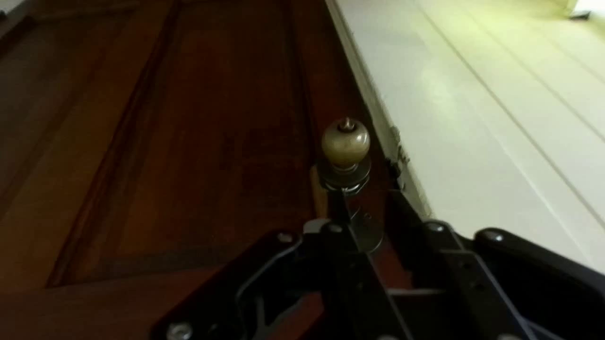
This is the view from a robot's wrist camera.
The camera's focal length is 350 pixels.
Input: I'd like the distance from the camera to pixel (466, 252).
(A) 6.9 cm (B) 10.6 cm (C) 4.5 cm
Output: B
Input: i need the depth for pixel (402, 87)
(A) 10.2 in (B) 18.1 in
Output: B
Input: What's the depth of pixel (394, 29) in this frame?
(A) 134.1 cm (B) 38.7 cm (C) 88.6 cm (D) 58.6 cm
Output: D
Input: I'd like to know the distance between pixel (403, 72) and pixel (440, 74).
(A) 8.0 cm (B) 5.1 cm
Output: B
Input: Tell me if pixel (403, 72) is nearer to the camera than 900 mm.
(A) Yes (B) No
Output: A
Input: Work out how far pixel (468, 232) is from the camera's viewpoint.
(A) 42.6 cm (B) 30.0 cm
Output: B
